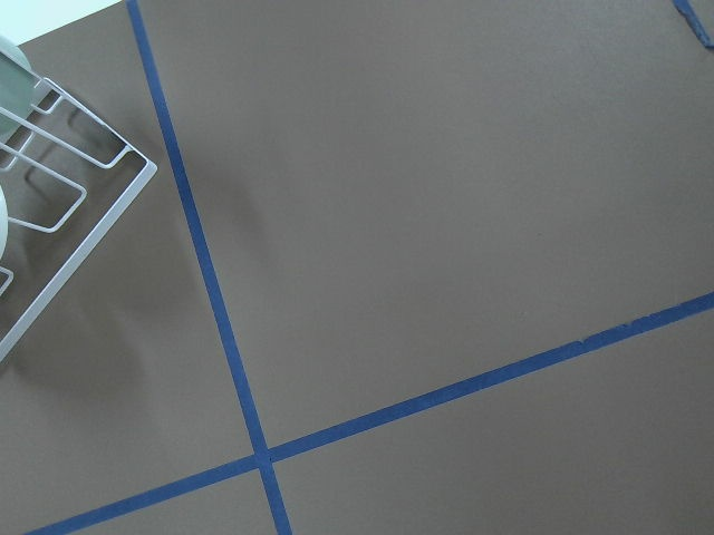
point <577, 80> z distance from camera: 38.1 centimetres
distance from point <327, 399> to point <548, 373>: 15.2 centimetres
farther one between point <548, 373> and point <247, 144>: point <247, 144>
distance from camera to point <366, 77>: 40.4 centimetres
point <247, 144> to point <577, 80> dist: 25.3 centimetres
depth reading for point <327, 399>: 36.6 centimetres
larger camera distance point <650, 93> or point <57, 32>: point <57, 32>
